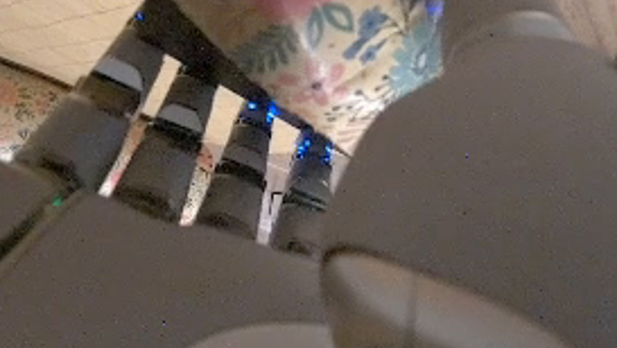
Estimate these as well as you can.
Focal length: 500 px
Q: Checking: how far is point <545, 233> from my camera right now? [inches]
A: 2.0 in.
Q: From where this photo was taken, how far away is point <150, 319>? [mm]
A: 62 mm.
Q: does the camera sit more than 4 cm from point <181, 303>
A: Yes.
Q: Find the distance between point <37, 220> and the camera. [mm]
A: 66 mm.
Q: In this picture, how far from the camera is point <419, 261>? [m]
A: 0.053 m.
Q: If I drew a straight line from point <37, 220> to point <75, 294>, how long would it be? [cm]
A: 1.2 cm.
